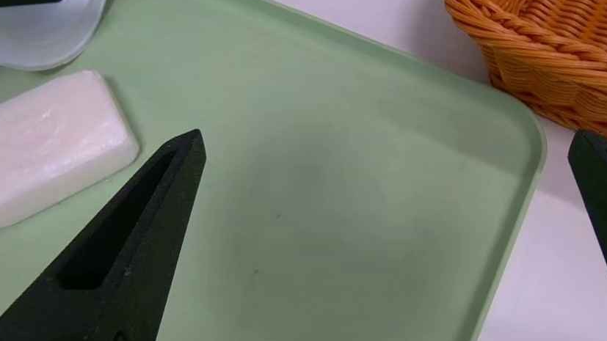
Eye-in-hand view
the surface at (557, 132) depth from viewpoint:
270 mm
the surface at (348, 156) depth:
269 mm
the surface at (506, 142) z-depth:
263 mm
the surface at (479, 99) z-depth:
273 mm
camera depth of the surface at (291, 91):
291 mm
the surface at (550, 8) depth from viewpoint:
292 mm
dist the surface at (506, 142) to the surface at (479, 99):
31 mm
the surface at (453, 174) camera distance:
258 mm
